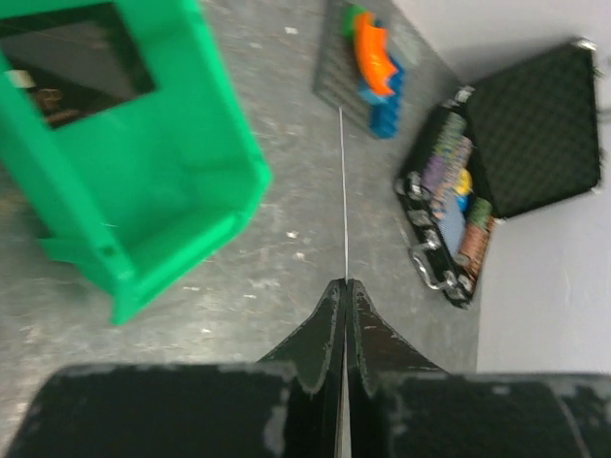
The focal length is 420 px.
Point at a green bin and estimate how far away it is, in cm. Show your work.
Position in the image: (85, 81)
Edge pixels: (11, 174), (205, 28)
Span in pixels = √((205 - 11)² + (174 - 28)²) = 243 px
Physical span ≈ 13.4 cm
Depth = focal length × physical span / span in pixels = 420 × 13.4 / 243 = 23.2 cm
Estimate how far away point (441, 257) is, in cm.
65.0
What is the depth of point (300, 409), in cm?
4.1
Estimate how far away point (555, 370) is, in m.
0.821
